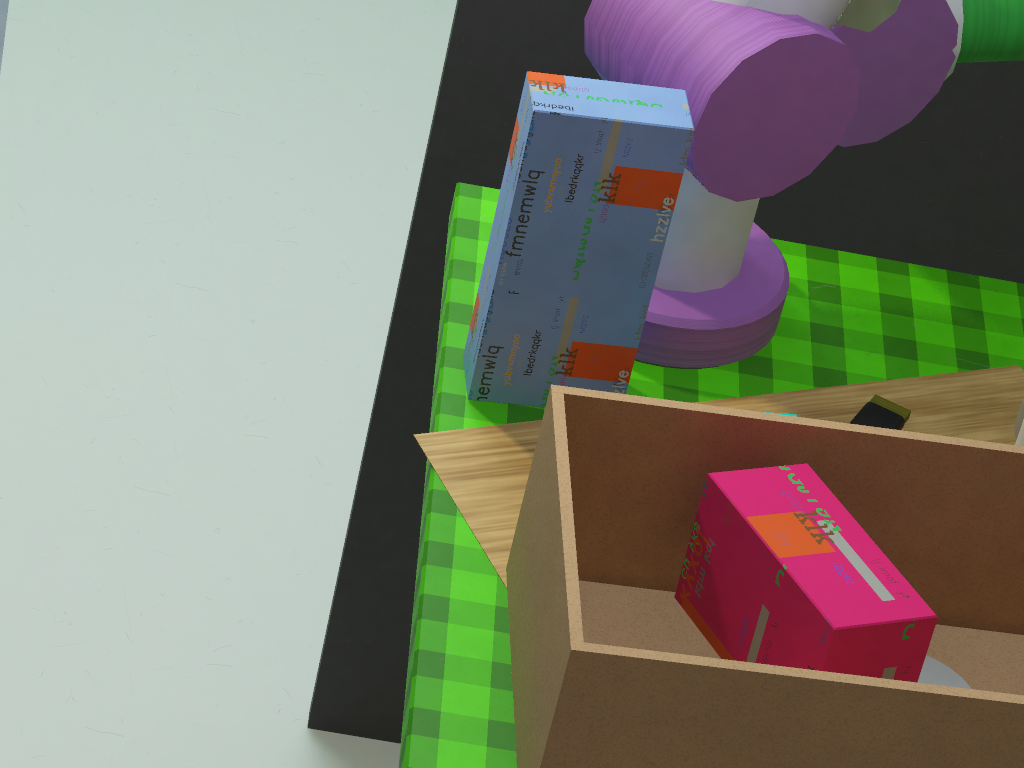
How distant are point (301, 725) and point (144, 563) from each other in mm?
208

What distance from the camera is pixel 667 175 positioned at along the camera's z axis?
1.852 meters

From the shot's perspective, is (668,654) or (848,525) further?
(848,525)

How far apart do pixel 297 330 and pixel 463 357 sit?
109.3 cm

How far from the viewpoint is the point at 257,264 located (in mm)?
3107

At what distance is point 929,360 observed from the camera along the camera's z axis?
2.048 m

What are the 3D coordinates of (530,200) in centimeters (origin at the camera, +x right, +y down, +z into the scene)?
(1.0, -9.6, 185.4)

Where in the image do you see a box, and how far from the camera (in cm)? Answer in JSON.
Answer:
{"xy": [576, 237], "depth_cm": 187.1}

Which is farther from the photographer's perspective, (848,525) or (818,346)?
(818,346)

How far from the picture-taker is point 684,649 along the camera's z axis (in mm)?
1791

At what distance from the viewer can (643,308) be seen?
1903mm

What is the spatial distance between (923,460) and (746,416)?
0.096 m

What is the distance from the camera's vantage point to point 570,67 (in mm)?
2293

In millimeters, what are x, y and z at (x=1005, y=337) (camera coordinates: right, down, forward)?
(291, -27, 2083)

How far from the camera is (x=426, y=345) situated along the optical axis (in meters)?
2.427

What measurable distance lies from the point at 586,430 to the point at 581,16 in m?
0.571

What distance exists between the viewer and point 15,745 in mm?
2563

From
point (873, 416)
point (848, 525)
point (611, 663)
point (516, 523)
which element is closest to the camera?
point (611, 663)
